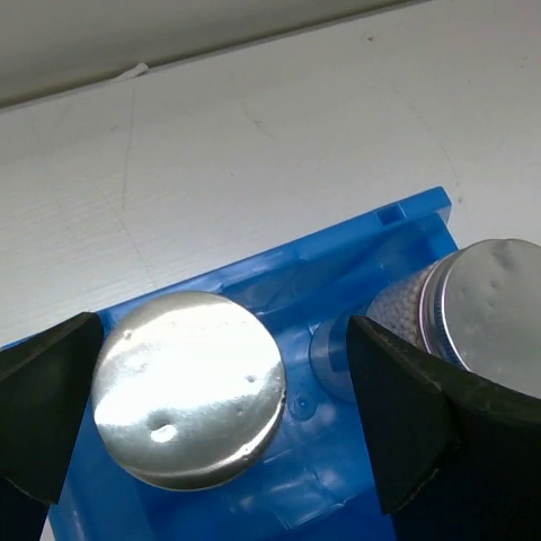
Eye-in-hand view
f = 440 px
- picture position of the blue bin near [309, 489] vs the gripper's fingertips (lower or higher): lower
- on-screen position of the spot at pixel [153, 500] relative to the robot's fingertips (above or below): below
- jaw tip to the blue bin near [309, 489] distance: 16.9 centimetres
